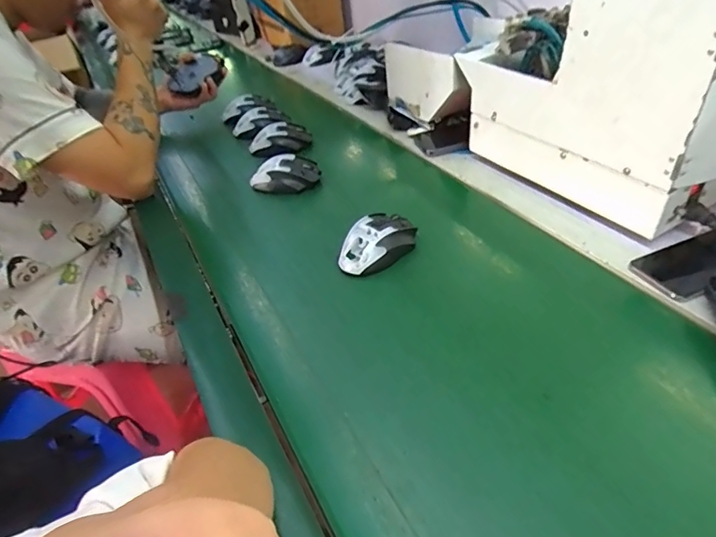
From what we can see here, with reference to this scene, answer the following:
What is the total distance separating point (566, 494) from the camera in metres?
0.348

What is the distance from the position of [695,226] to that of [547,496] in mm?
416

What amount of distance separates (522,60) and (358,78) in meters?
0.529

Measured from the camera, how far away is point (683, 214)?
0.539 m

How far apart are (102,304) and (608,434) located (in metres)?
0.827

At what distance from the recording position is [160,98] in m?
0.994

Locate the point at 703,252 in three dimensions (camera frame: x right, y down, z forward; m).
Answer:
(0.473, -0.021, 0.628)

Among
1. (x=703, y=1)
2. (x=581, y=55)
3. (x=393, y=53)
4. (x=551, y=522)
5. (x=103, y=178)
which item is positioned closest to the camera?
(x=551, y=522)

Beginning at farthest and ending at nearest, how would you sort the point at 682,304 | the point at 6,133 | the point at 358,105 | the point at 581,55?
the point at 358,105 > the point at 6,133 > the point at 581,55 > the point at 682,304

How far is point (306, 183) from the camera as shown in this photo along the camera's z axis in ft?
2.528

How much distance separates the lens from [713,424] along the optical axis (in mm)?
383

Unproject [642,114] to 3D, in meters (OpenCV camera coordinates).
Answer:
(0.310, -0.167, 0.500)

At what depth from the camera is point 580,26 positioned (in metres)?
0.517

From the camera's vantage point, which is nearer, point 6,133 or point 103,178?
point 6,133

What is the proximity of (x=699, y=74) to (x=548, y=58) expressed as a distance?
24.8cm

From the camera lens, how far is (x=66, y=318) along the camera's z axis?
83.4cm

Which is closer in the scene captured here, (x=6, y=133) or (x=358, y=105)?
(x=6, y=133)

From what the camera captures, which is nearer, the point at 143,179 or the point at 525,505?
the point at 525,505

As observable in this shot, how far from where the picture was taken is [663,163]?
1.622 feet

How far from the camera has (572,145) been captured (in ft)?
1.944

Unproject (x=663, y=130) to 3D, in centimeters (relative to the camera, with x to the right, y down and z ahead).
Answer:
(32.2, -14.5, 48.4)

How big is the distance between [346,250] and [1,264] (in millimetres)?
607

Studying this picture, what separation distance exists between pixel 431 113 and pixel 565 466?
65.8 centimetres
